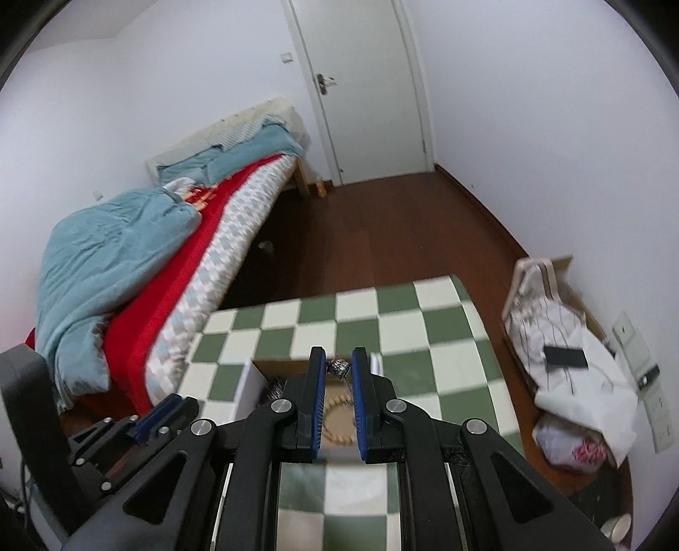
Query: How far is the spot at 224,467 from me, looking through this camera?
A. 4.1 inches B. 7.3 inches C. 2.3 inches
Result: C.
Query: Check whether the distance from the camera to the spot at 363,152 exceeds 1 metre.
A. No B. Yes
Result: B.
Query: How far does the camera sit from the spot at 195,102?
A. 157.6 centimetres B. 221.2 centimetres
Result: A.
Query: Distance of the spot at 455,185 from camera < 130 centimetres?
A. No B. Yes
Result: A.
